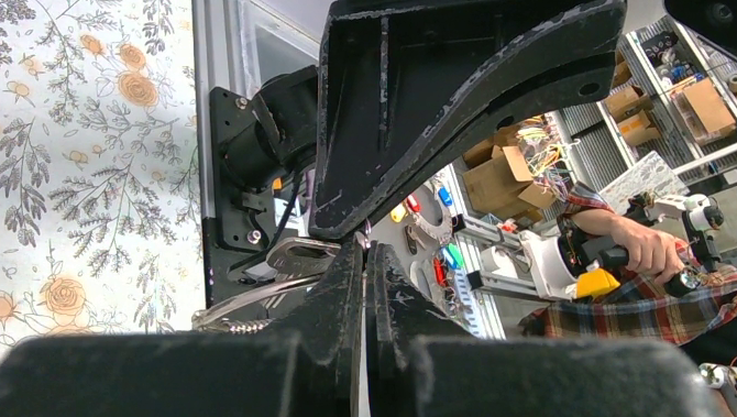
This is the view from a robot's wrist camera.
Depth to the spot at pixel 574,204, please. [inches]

39.4 in

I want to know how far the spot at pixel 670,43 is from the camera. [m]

3.370 m

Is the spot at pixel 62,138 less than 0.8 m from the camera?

yes

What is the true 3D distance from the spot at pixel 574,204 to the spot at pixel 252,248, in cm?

75.9 cm

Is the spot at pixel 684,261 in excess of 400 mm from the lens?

yes

